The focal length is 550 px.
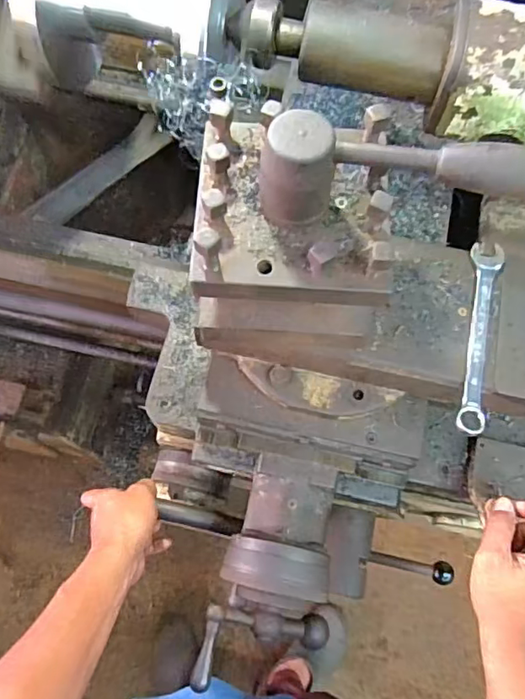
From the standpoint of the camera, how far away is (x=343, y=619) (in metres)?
1.318

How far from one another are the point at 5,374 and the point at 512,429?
90.2 cm

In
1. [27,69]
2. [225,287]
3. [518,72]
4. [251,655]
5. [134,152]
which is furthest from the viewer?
[251,655]

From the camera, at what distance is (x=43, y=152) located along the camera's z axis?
2.984ft

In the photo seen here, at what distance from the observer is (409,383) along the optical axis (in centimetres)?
50.0

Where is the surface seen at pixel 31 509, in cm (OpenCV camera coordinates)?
(-59.4, 41.1, 143.2)

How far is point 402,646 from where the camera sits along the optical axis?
1.351 metres

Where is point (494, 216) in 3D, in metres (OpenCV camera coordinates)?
(0.267, -0.154, 0.627)

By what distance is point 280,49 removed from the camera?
51.6 cm

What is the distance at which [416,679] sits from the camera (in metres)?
1.341

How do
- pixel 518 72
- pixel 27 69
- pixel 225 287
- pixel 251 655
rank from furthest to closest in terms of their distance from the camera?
pixel 251 655 > pixel 27 69 > pixel 518 72 > pixel 225 287

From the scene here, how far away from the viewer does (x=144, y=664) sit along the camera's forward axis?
1.291 meters

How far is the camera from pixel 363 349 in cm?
47.7

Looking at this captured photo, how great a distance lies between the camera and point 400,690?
1332 mm

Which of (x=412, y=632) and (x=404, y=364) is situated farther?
(x=412, y=632)

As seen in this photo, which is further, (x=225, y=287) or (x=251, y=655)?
(x=251, y=655)

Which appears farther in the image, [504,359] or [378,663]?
[378,663]

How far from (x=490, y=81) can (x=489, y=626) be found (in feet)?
1.497

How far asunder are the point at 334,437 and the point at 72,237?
0.431 m

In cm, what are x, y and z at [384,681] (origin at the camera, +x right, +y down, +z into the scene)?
(29.4, 79.9, 132.6)

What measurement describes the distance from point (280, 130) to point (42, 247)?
0.473 meters

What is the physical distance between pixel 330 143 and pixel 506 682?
0.425 meters

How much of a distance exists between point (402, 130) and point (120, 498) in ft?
1.733
